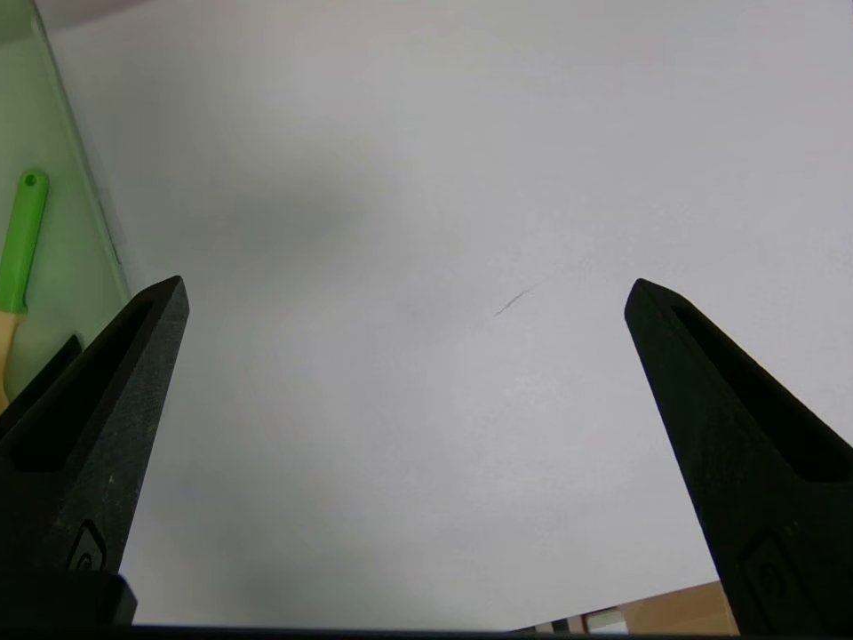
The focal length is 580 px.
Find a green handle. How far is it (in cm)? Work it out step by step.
Position in the image: (27, 207)
Edges: (7, 312), (34, 169)
Span in pixels = sqrt((34 - 7)^2 + (312 - 169)^2) = 146 px
True span: about 7.8 cm
Depth = focal length * true span / span in pixels = 580 * 7.8 / 146 = 31.0 cm
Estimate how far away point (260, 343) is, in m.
0.32
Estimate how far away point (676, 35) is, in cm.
29.7
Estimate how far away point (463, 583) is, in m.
0.33
